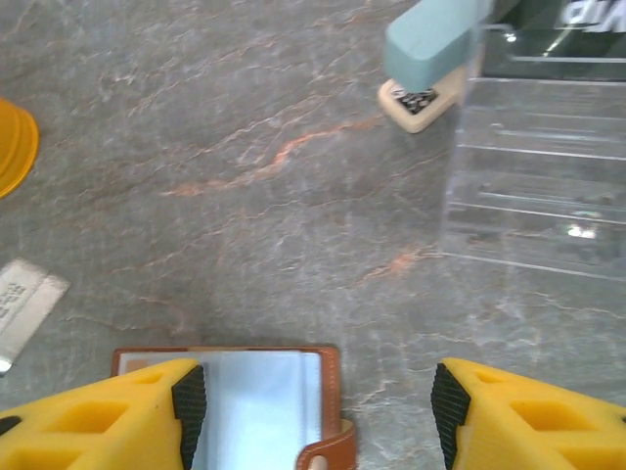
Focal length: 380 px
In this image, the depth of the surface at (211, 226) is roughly 0.275 metres.
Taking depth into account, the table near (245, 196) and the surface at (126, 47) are 0.191 metres apart.
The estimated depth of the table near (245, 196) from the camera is 0.275 metres.
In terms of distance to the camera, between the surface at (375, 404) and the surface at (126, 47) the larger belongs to the surface at (126, 47).
